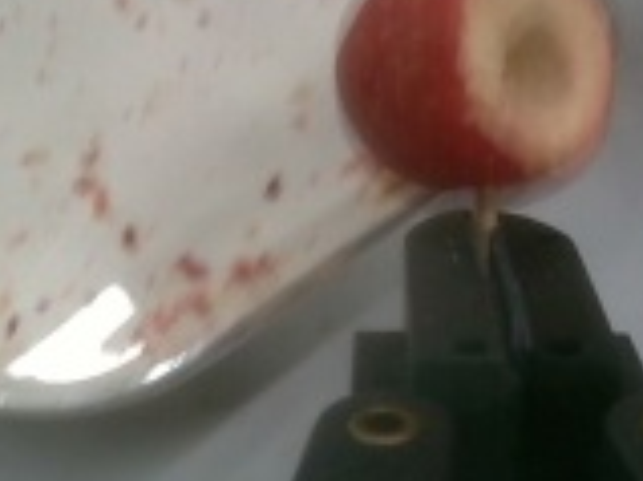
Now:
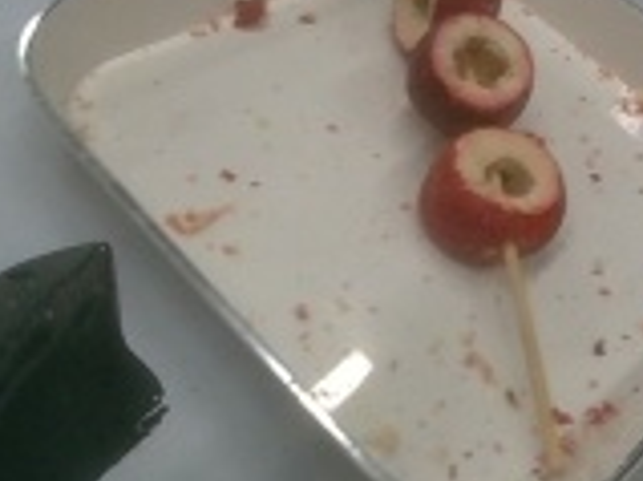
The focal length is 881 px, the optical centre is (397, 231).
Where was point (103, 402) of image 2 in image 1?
on the gripper
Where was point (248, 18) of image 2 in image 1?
out of view
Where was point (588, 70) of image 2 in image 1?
out of view
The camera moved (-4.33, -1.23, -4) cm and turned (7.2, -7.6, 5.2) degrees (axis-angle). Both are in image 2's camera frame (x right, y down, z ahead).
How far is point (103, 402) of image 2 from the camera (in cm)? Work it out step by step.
Same point in image 1: it moves with the camera, so can't triangulate
Depth by eye ~ 8.3 cm
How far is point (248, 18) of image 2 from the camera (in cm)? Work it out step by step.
Same point in image 1: out of view, so can't triangulate
Depth by eye ~ 21.9 cm
